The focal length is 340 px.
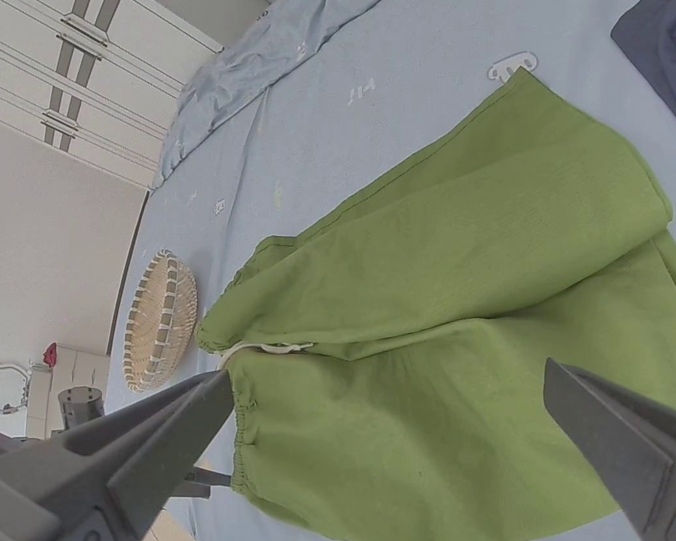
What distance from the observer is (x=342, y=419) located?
274 millimetres

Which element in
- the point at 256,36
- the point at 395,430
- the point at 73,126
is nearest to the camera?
the point at 395,430

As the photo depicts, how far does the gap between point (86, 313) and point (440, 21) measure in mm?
3520

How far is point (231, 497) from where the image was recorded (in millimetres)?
420

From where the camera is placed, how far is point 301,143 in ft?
1.667

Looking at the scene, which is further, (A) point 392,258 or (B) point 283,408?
(B) point 283,408

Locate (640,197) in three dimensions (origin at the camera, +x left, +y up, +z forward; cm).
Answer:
(-17.0, 3.4, 14.1)

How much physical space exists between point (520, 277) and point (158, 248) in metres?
1.005

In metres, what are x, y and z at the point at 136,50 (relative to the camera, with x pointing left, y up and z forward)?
(0.909, 0.899, 1.154)

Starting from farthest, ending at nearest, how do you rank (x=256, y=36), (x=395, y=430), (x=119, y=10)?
(x=119, y=10)
(x=256, y=36)
(x=395, y=430)

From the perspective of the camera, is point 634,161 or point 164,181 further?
point 164,181

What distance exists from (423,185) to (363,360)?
17.0 centimetres

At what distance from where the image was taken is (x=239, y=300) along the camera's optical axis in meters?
0.377

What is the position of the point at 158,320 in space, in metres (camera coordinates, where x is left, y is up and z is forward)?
(0.406, -0.121, 0.733)

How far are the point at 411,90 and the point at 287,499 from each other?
0.469 m

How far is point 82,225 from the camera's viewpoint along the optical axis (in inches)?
106.38

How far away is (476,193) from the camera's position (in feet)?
0.704

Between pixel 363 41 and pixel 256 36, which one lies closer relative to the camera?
pixel 363 41

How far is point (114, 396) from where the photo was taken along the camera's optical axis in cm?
97.3

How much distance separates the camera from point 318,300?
309mm

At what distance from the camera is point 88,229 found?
275.0cm

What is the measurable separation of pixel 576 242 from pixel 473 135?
158mm

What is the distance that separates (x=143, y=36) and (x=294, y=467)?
1.573 m
